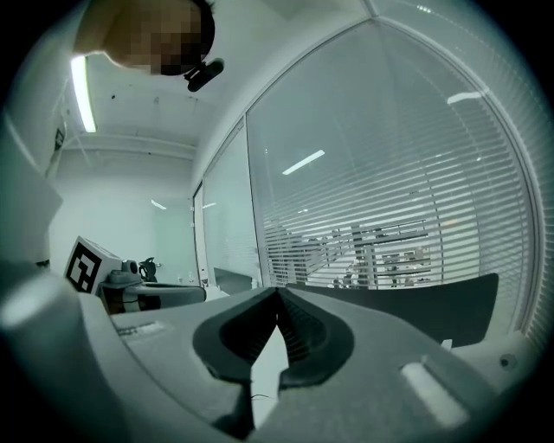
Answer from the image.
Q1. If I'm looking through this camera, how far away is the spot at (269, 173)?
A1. 29.3 in

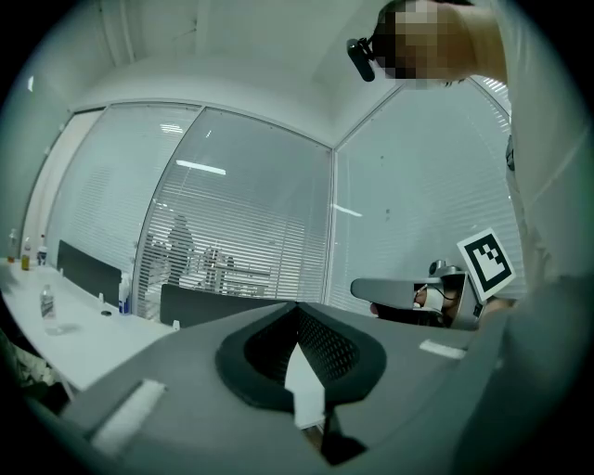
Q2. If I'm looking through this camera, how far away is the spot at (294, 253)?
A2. 37.6 in

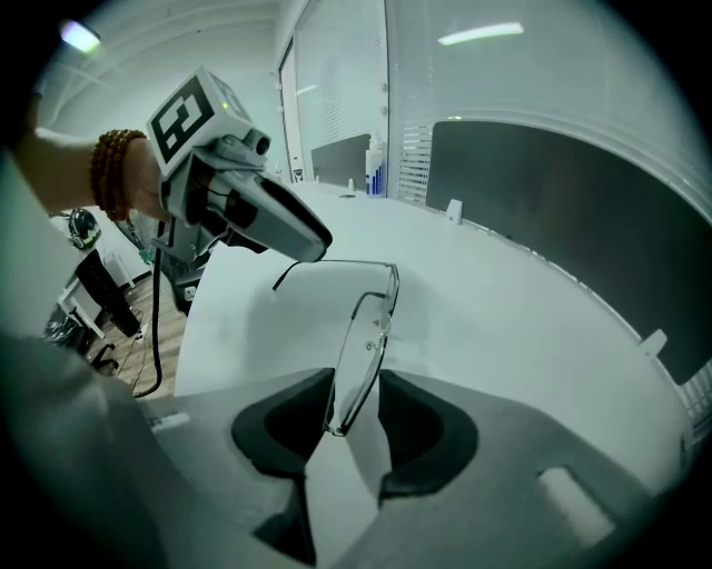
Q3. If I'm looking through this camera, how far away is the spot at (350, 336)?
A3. 6.3 in

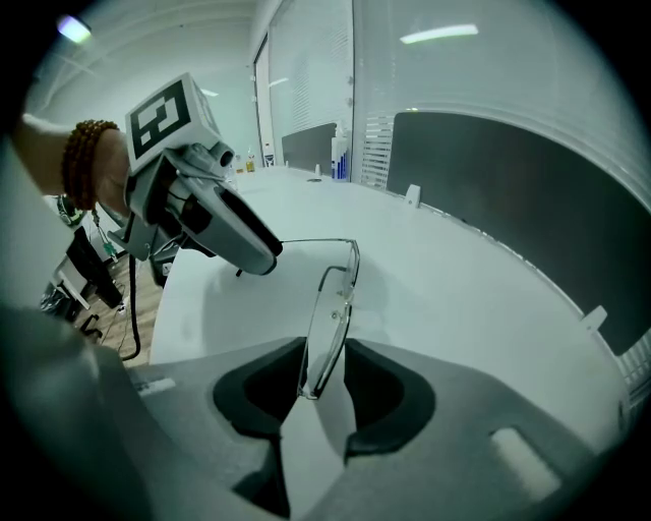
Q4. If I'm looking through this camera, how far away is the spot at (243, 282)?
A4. 7.2 in

